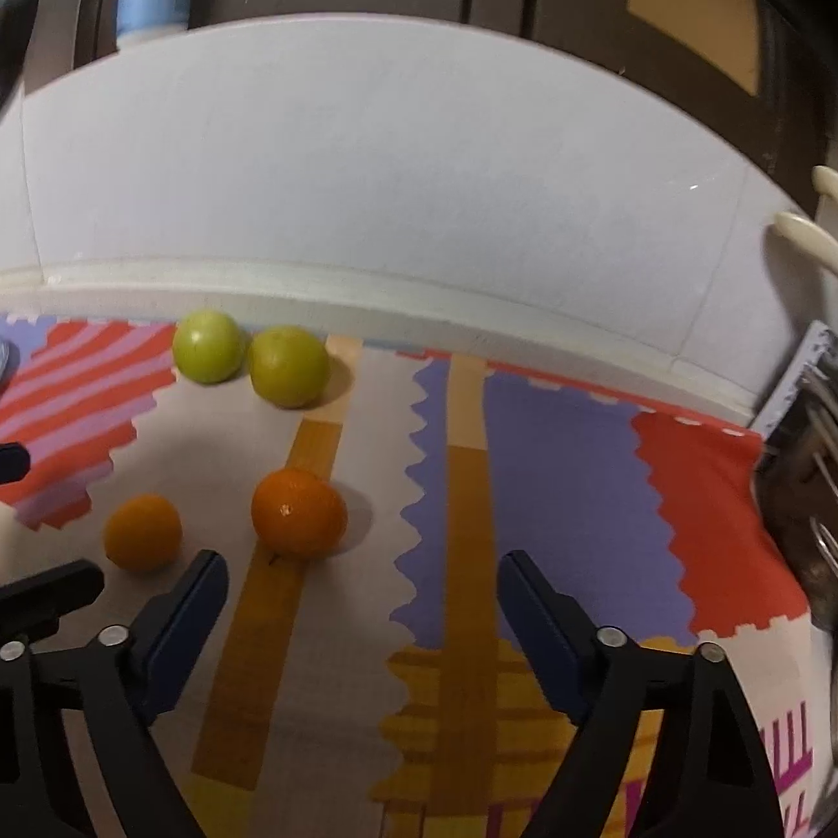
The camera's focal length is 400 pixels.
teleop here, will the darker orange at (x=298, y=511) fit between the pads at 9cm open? yes
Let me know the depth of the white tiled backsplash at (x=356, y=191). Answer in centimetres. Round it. 22cm
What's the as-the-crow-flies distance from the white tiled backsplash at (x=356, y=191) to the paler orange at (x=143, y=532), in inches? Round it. 9in
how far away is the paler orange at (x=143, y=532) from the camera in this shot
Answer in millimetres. 142mm
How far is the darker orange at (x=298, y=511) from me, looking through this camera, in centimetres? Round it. 15cm
